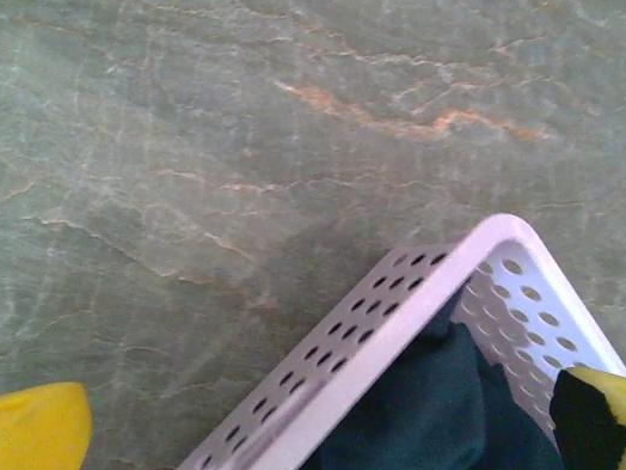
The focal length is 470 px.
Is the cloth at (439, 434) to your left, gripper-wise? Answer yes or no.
no

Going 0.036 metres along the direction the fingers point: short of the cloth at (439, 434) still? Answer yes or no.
yes

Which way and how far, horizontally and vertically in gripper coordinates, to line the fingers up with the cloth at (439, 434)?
right 0.047 metres and down 0.082 metres

